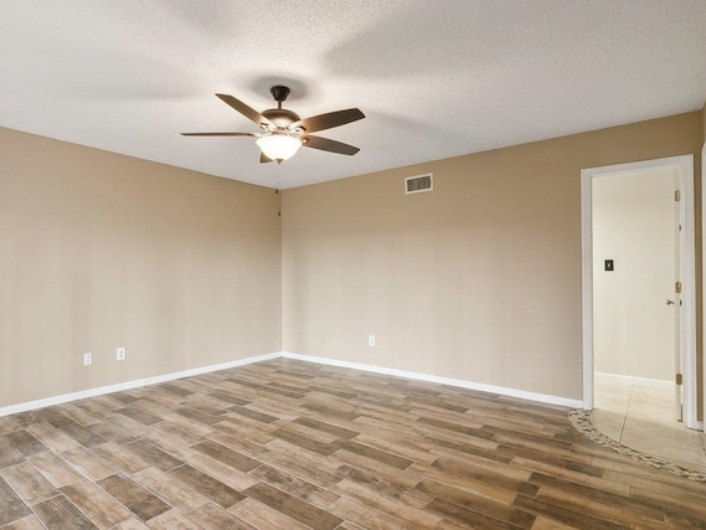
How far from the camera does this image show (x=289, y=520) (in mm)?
1986

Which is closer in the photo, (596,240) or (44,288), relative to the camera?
(44,288)

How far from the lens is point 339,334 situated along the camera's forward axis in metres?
5.37

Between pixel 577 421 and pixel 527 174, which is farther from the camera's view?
pixel 527 174

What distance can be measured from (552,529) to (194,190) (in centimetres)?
461

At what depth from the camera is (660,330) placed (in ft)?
14.4

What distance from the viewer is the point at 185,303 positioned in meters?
4.71

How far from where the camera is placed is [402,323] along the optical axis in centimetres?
478

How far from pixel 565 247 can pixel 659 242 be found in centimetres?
146

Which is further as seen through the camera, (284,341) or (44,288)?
(284,341)

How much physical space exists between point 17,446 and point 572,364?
4435mm

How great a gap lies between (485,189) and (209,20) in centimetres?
307

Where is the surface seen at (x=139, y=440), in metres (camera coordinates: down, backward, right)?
(1.27, -2.90, -1.56)

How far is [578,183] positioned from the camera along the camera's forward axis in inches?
144

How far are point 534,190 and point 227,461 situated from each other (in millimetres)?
3477

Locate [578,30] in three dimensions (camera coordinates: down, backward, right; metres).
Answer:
(-1.22, -2.13, 1.17)

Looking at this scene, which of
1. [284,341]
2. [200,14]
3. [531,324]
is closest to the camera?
[200,14]

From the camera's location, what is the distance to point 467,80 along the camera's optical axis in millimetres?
2652

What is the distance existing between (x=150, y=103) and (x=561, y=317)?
12.7 feet

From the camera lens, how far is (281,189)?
593 centimetres

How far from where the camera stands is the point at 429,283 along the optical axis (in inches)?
180

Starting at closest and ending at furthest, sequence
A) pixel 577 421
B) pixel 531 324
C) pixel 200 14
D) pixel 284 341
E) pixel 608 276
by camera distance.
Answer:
pixel 200 14 < pixel 577 421 < pixel 531 324 < pixel 608 276 < pixel 284 341

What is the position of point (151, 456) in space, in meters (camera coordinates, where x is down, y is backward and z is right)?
(1.27, -2.65, -1.34)
